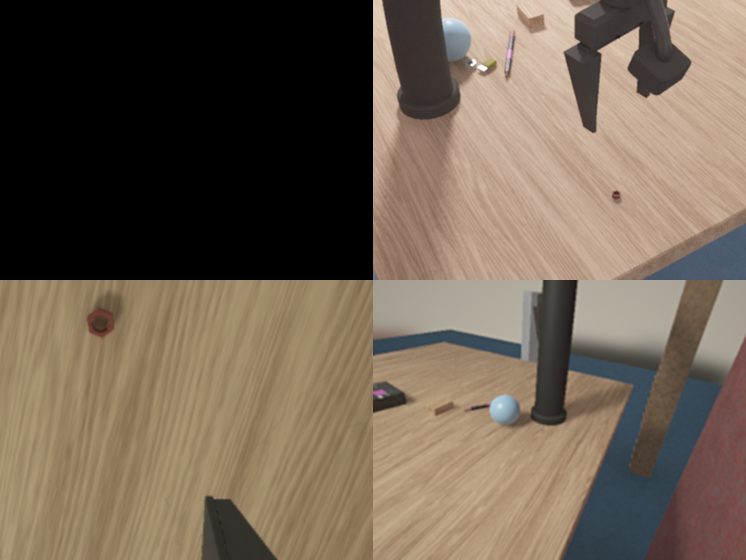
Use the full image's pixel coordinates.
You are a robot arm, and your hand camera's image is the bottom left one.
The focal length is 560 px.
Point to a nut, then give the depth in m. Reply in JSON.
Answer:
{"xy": [94, 329], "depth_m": 0.213}

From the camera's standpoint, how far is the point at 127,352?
0.222 m

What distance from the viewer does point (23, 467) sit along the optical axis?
0.239 m

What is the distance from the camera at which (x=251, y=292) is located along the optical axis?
0.710 feet

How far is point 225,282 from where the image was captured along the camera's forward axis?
0.701 ft

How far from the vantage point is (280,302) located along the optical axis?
21.9 cm

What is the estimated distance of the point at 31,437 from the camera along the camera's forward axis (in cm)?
23.3

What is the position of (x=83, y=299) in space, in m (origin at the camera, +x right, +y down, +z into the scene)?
(-0.040, -0.046, 0.211)

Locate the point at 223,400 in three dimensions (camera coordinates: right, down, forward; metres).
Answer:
(0.015, -0.008, 0.234)

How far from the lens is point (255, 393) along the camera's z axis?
9.20 inches

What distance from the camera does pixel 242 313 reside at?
0.720 feet
